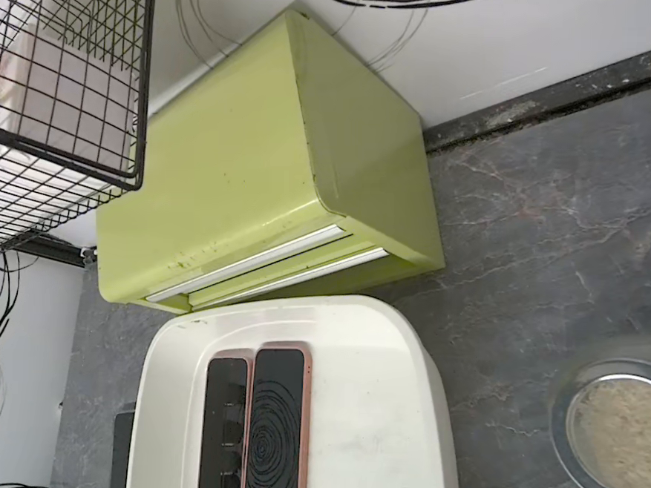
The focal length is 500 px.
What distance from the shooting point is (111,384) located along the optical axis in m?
0.74

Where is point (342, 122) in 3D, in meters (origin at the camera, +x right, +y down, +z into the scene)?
(0.009, -0.086, 0.382)

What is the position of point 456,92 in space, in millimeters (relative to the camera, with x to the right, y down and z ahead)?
(111, -128, 479)

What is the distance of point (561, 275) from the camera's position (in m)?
0.41

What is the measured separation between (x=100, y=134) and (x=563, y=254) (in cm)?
33.9

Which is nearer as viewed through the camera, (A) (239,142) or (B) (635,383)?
(B) (635,383)

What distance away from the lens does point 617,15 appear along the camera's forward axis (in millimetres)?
407

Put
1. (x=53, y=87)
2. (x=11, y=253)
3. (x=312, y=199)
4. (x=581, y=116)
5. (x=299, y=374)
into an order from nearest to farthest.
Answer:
(x=53, y=87)
(x=312, y=199)
(x=581, y=116)
(x=299, y=374)
(x=11, y=253)

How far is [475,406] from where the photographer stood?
417 mm

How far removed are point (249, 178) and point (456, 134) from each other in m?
0.23

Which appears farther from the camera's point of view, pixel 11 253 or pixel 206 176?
pixel 11 253

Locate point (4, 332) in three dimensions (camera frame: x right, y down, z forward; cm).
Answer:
(-58.4, 15.2, 81.2)

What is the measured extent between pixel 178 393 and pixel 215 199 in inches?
11.66

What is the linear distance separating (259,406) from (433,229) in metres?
0.25

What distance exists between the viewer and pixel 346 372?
490mm

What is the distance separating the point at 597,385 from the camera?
284 millimetres

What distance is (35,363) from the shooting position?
848mm

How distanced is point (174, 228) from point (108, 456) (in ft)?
1.52

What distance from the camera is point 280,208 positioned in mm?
346

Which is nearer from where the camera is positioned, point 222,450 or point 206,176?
point 206,176

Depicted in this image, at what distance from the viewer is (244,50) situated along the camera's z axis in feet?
1.26

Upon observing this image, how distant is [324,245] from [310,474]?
0.23 metres

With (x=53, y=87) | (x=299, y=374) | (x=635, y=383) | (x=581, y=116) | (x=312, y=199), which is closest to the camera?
(x=53, y=87)
